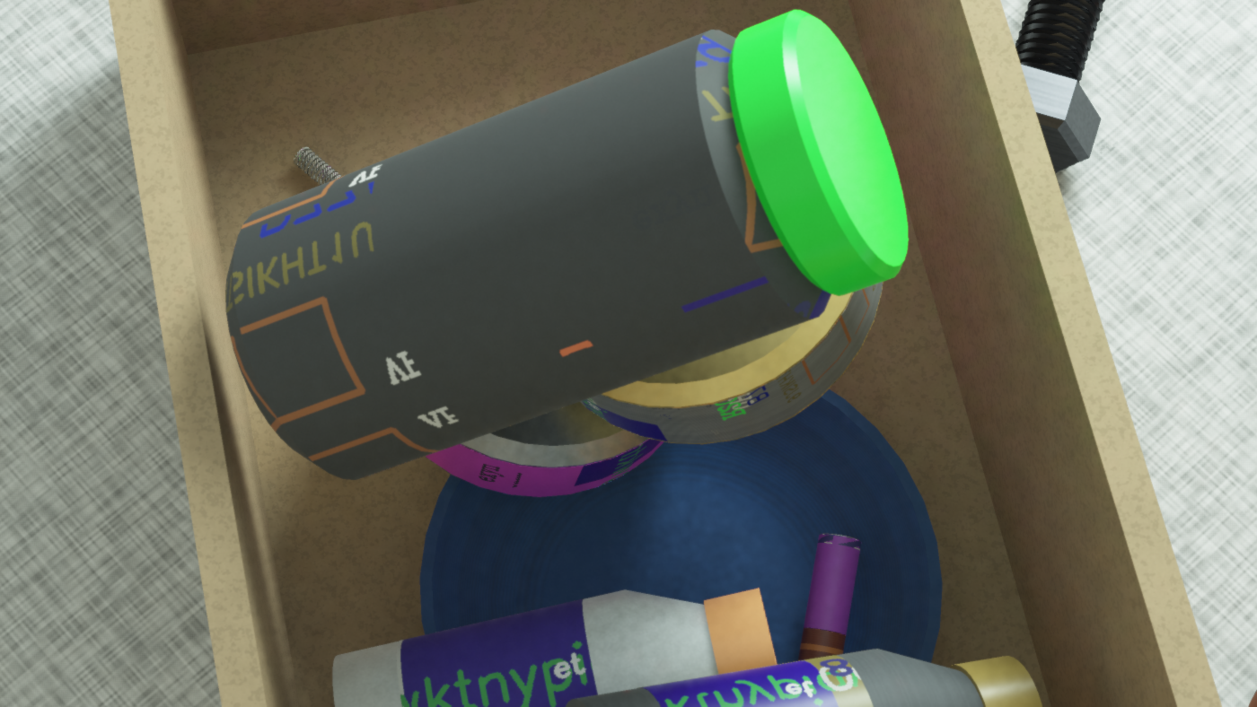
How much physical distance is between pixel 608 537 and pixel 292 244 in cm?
15.4

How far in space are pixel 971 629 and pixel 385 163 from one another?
0.21 metres

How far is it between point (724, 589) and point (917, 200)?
11.7cm

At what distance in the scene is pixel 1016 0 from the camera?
2.568ft

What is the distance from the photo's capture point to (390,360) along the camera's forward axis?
1.899 feet

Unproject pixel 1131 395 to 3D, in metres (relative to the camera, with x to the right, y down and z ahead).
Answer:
(0.131, 0.011, 0.733)

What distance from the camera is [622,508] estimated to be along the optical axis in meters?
0.71

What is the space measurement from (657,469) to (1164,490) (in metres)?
0.13

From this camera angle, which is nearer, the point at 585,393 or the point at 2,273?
the point at 585,393

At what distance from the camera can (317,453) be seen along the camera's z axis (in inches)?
23.48

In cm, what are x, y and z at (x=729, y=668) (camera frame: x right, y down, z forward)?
(2.3, 7.1, 63.0)

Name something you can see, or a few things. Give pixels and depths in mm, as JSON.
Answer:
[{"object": "jar", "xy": [566, 248], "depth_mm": 561}]

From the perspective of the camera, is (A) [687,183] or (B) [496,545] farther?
(B) [496,545]

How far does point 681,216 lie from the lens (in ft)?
1.81

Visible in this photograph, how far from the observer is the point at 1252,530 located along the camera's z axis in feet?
2.35

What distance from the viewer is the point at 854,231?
1.812 ft

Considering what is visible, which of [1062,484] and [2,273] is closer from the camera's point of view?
[1062,484]

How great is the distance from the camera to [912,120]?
72.3cm
